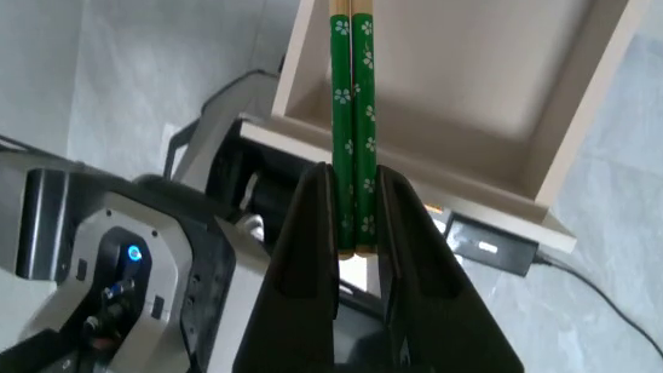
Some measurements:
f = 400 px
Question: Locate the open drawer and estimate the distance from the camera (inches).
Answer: (470, 80), 22.1 inches

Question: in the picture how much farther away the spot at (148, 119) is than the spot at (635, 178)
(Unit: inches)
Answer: Approximately 13.1 inches.

